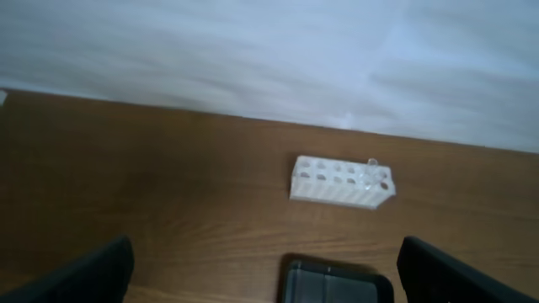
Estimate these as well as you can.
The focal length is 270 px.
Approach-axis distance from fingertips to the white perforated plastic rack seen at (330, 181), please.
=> ~35.3 centimeters.
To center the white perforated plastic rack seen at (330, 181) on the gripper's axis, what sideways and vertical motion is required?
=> 11.0 centimeters right, then 19.3 centimeters down.
